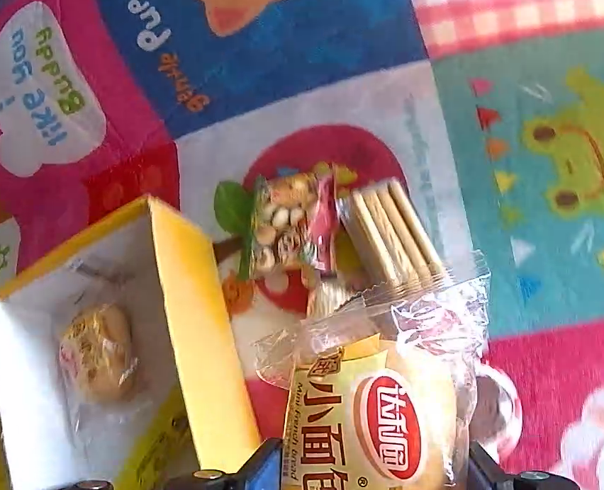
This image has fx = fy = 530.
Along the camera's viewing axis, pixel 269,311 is 341 mm out.
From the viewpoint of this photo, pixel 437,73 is 339 mm away.
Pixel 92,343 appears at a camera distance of 339 mm.
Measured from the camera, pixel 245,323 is 345 mm away.
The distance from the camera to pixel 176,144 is 408 mm.
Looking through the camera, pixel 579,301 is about 270 mm away.
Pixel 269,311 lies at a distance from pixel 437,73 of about 194 mm.
